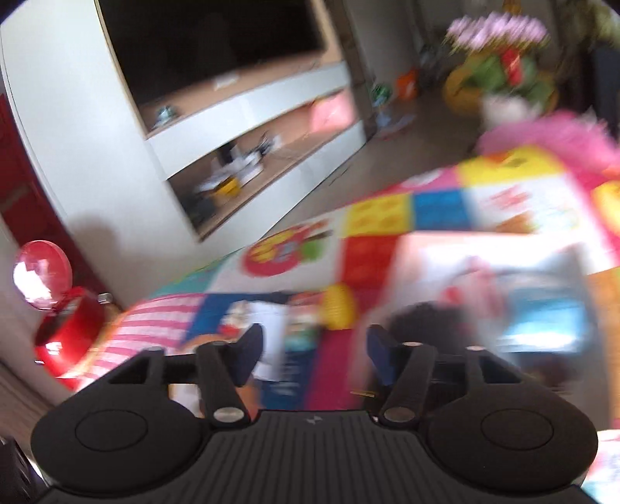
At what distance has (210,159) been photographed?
1.48 meters

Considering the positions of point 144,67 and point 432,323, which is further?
point 144,67

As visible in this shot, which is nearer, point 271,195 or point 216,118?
point 216,118

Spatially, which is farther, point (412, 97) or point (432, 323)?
point (412, 97)

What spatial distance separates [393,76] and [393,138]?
1946 mm

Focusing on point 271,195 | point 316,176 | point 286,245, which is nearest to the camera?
point 286,245

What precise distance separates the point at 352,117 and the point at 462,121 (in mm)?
1105

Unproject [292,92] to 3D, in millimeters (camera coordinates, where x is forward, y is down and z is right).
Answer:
(1508, -999, -129)

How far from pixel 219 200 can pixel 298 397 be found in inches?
49.75

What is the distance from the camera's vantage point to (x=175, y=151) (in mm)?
1037

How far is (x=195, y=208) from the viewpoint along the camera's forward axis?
4.083 ft

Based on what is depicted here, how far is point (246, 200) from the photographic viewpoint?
4.529 feet

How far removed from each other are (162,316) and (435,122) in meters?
2.69

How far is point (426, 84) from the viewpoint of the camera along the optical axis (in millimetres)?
3715

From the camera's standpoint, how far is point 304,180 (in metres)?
1.68

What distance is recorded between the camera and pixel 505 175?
0.38 m

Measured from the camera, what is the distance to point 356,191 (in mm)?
1616

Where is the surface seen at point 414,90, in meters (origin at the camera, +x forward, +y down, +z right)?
(3.321, -2.348, 1.378)

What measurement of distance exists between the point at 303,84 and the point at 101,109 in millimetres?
1235

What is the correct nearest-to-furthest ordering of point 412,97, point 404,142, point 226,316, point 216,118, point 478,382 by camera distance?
point 478,382, point 226,316, point 216,118, point 404,142, point 412,97

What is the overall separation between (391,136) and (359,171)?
721 mm

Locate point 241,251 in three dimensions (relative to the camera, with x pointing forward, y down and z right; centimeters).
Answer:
(46.6, -1.6, -11.9)

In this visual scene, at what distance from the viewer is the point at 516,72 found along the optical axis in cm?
66.0
